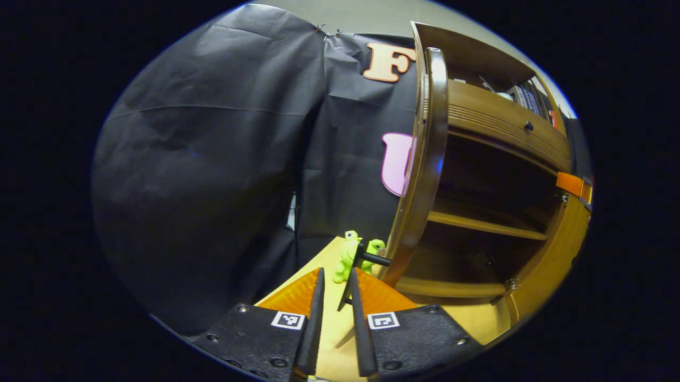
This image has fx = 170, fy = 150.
Of the spot at <254, 144> and the green frog toy at <347, 254>, the more remote from the camera is the green frog toy at <347, 254>.
In camera coordinates, the spot at <278, 227> has a depth of 72.8 centimetres.
The distance between the lens and the spot at <221, 121> is 31.1 centimetres.
The distance between the lens and the spot at <219, 207> is 38.6 centimetres.
Along the camera's viewing axis, the spot at <321, 157> is 69.5 centimetres out.
The picture puts the spot at <370, 194> at a depth of 76.8 centimetres.
The spot at <221, 121> and the green frog toy at <347, 254> sit about 58.9 centimetres from each other.
In the real scene, the spot at <321, 157> and the spot at <254, 144> are separated by 32.2 centimetres, point to point.
